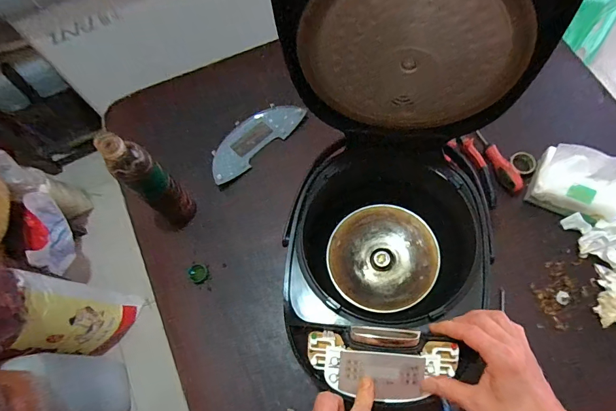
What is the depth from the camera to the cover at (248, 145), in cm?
71.2
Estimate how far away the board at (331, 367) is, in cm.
41.4
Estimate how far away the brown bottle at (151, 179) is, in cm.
56.8
